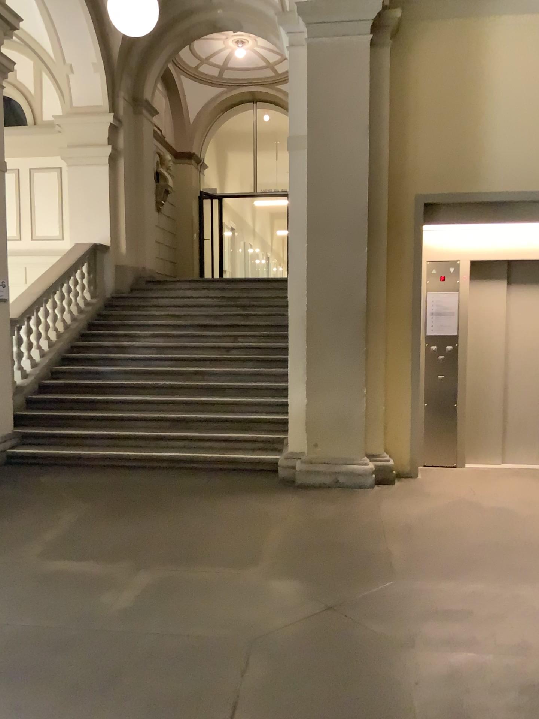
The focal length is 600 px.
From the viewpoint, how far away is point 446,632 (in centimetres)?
293

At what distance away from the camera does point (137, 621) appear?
9.99ft

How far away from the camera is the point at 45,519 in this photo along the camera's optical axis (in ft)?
14.6

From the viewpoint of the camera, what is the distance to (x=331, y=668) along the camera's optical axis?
264cm

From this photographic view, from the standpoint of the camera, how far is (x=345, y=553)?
153 inches

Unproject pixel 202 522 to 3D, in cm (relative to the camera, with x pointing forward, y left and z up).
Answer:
(445, 49, -127)

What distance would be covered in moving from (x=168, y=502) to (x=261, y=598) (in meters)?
1.79

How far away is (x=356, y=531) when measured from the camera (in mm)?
4270

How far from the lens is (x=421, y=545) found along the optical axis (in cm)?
400

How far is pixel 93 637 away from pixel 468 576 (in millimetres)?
2135

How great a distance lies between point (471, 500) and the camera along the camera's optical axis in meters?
4.93

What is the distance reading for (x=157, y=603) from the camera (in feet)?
10.6

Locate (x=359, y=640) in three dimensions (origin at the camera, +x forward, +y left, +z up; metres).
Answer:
(2.86, -0.43, -1.38)

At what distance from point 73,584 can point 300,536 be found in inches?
60.3

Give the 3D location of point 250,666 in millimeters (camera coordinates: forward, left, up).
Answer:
(2662, 82, -1395)
